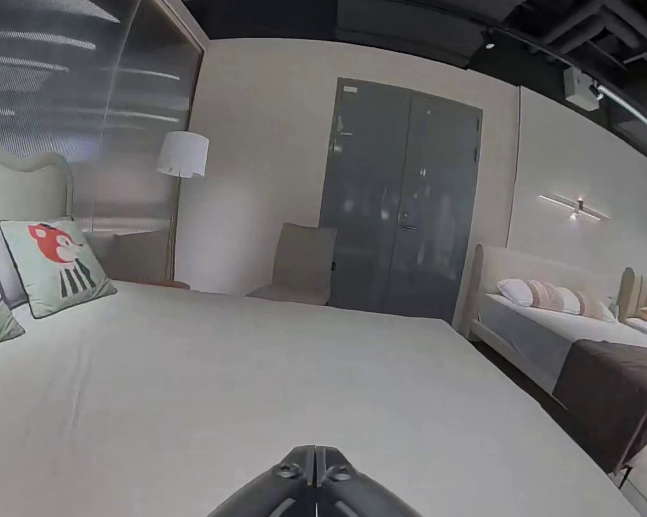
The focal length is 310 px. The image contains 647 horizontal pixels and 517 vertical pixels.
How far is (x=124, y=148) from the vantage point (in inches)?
75.02

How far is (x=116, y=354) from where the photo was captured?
618 millimetres

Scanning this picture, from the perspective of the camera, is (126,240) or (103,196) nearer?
(103,196)

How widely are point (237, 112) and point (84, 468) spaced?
10.034ft

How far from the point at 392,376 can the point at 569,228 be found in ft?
11.125

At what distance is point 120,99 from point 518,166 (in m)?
3.521

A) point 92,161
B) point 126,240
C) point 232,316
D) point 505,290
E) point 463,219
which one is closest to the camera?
point 232,316

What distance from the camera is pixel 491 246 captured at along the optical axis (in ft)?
8.959

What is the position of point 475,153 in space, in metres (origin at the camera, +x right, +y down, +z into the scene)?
(1.484, -1.095, 2.812)

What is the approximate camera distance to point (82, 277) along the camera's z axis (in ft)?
3.143

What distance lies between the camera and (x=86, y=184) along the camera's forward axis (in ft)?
5.080

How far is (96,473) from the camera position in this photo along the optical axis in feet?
0.882

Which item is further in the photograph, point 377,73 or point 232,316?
point 377,73

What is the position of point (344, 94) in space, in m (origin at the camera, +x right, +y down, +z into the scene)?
(0.191, -1.573, 2.769)

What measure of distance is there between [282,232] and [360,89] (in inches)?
67.99

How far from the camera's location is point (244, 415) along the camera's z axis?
0.477 meters

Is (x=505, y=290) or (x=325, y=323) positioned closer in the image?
(x=325, y=323)

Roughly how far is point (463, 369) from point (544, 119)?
3.402m

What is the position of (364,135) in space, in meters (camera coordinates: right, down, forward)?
(0.376, -1.158, 2.806)

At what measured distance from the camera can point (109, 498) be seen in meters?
0.238

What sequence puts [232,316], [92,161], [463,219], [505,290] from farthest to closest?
[463,219] > [505,290] > [92,161] > [232,316]

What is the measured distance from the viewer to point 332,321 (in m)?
1.131

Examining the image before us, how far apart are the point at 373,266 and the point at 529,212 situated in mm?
1769
